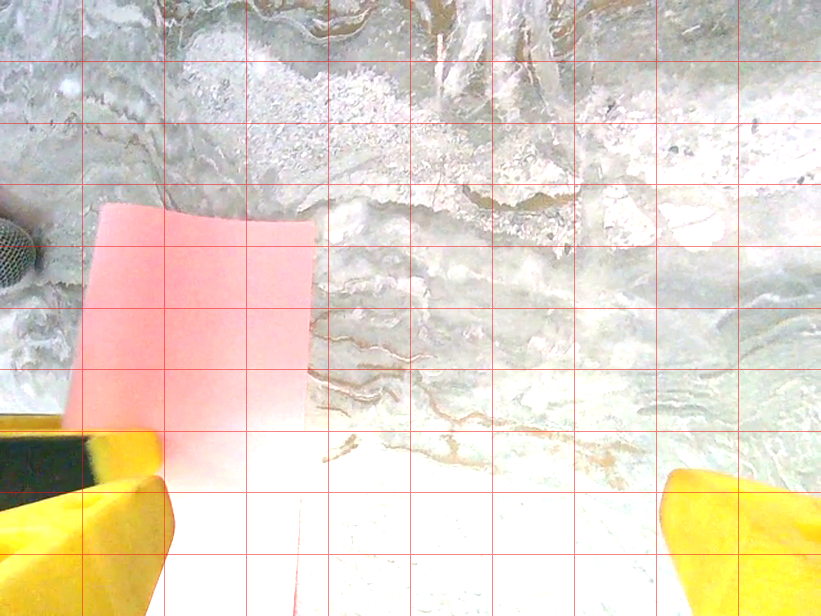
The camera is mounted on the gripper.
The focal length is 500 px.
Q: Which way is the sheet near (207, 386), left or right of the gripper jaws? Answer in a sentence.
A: I'd say left.
